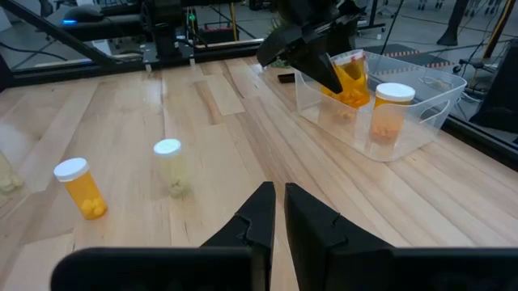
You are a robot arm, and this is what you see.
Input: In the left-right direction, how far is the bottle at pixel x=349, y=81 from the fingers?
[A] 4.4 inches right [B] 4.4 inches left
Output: A
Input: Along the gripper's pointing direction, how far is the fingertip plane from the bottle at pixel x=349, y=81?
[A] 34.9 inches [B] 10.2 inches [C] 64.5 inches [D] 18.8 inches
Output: B
